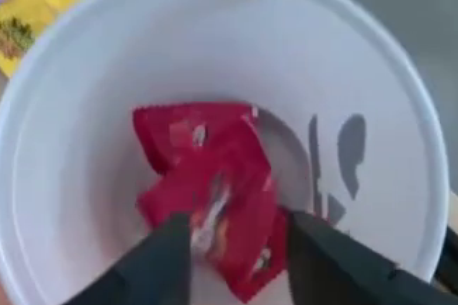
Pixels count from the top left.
**Robot hand: nearer to the red packet at (174, 128) or to the yellow packet at (10, 31)?**
the red packet

